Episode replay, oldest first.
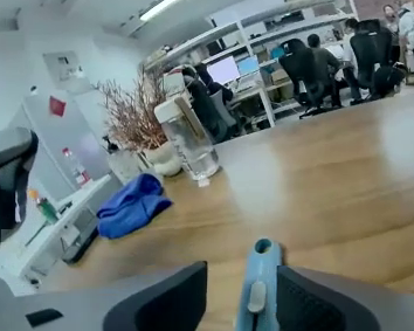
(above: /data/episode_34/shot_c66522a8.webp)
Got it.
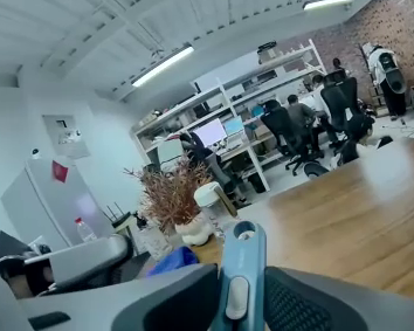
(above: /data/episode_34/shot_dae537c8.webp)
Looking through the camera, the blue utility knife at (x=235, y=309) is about 8.7 cm away.
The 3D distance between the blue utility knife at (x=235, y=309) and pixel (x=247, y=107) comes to 347.4 cm.
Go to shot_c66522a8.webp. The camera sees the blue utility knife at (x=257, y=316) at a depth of 9.6 cm.
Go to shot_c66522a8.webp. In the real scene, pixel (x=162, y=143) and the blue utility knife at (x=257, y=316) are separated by 39.5 cm, point to point.
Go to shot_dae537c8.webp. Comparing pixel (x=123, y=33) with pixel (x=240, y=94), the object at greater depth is pixel (x=240, y=94).
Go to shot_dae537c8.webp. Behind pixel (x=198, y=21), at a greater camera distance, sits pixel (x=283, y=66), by 60.9 cm.
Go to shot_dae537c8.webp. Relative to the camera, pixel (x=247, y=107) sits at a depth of 325.7 cm.
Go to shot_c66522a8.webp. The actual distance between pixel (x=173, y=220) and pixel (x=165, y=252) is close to 6.4 cm.
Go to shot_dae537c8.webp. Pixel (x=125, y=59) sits 270.7 cm from the camera.
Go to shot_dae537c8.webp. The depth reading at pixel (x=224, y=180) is 191.3 cm.
